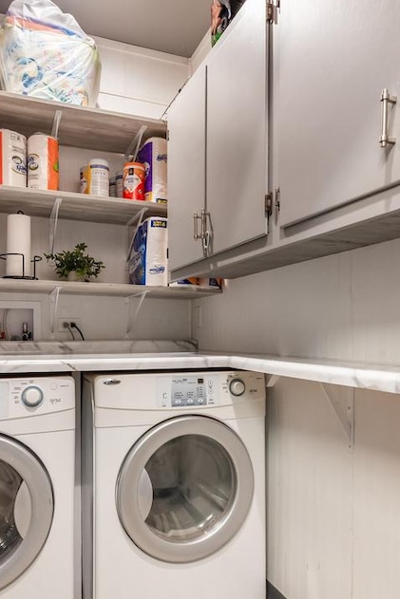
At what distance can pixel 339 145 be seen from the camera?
111cm

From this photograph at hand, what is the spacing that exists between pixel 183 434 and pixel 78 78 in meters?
1.65

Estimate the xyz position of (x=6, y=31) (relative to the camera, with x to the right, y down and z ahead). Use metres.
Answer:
(-0.84, -1.16, 1.95)

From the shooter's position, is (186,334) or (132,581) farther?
(186,334)

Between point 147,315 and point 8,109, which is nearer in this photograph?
point 8,109

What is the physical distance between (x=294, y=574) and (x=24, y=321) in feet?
5.42

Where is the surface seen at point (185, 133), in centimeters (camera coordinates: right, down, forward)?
(-7, -72, 200)

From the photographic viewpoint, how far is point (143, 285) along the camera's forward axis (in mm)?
2193

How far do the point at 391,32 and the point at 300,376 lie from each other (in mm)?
817

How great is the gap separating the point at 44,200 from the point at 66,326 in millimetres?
658

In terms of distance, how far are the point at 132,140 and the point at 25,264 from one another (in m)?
0.87

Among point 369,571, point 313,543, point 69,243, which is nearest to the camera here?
point 369,571

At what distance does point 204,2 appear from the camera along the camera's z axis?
231 cm

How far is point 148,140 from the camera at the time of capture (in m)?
2.29

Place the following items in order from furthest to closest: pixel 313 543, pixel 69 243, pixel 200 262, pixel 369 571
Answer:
pixel 69 243 → pixel 200 262 → pixel 313 543 → pixel 369 571

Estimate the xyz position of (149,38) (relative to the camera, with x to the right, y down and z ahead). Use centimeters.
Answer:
(-29, -144, 255)

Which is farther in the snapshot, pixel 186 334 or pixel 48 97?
pixel 186 334

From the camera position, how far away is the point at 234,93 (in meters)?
1.61

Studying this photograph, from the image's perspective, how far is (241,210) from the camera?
5.10 ft

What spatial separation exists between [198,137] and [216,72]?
0.80 feet

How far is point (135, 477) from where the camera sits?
1537 mm

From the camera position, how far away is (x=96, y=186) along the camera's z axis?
2170mm

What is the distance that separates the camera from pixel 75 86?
2071 mm
